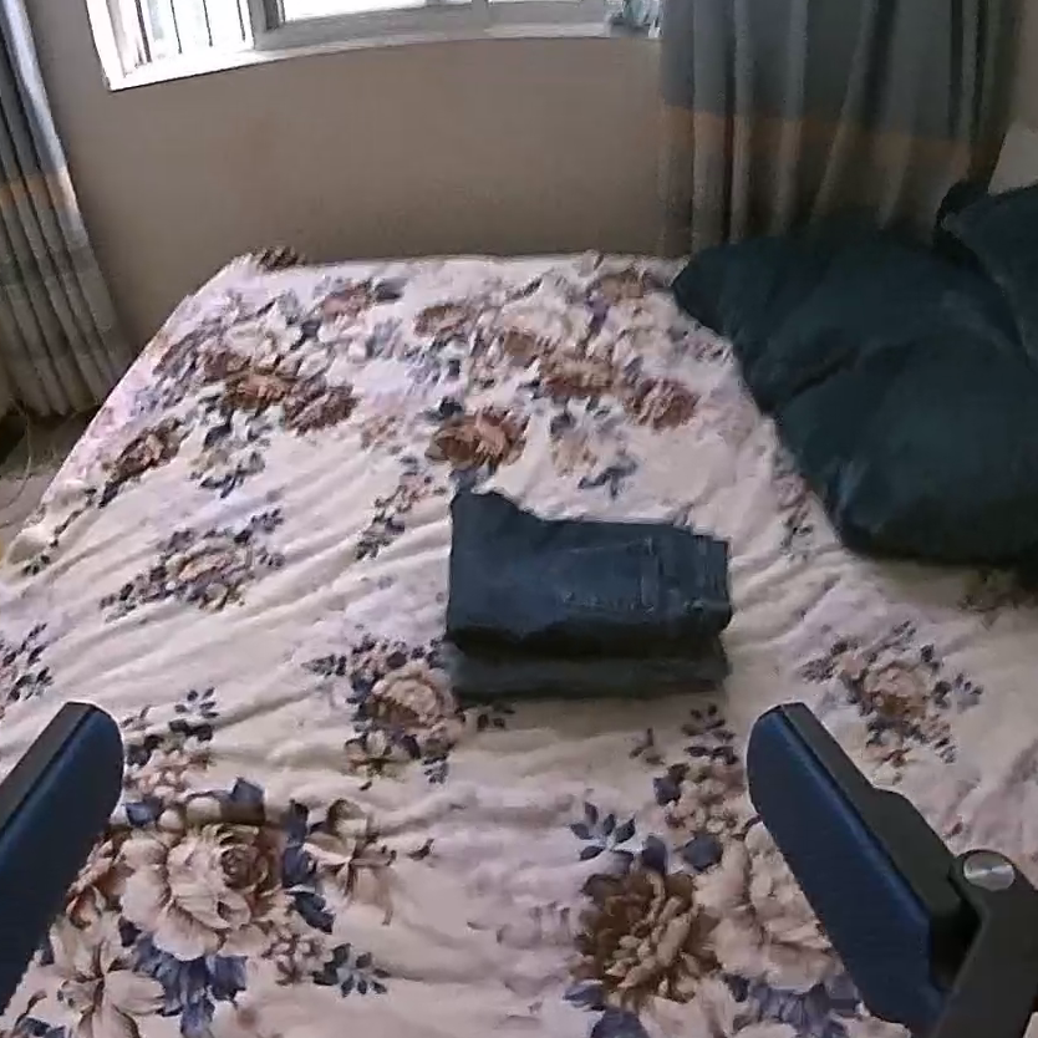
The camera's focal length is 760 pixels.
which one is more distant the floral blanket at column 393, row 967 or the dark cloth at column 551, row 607 The dark cloth.
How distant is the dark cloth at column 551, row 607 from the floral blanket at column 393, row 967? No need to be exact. 41 centimetres.
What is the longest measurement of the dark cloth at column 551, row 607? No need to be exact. 31 centimetres.
